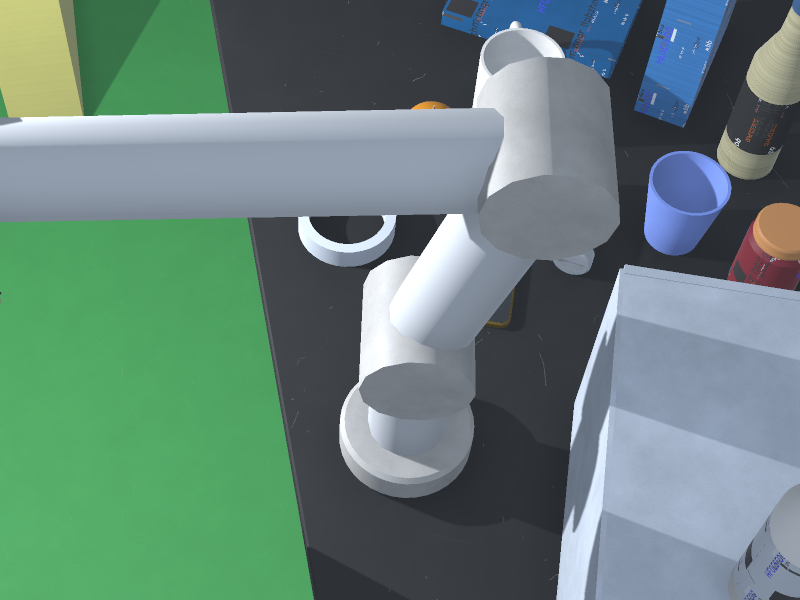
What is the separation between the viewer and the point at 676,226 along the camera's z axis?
50.55 inches

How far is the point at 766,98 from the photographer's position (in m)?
1.296

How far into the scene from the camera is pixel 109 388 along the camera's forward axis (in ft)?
6.928

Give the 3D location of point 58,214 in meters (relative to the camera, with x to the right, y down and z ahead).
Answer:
(-0.220, -0.055, 0.868)

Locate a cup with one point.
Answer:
[685, 192]

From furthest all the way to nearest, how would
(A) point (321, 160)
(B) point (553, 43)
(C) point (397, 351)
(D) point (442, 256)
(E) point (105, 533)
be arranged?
1. (E) point (105, 533)
2. (B) point (553, 43)
3. (C) point (397, 351)
4. (D) point (442, 256)
5. (A) point (321, 160)

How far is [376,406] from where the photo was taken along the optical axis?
1055 mm

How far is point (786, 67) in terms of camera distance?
1266 millimetres

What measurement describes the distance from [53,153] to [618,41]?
0.787m

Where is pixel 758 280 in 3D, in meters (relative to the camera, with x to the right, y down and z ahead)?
(0.336, -0.018, 1.263)

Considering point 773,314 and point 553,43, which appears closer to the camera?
point 773,314

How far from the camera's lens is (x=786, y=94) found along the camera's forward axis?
1.285m

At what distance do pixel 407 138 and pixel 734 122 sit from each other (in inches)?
24.11

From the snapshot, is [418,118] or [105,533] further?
[105,533]

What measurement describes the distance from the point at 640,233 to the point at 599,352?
28.0cm

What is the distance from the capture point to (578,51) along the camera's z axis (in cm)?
145.0

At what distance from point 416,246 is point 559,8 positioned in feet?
1.156

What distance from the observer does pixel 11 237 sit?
2259 millimetres
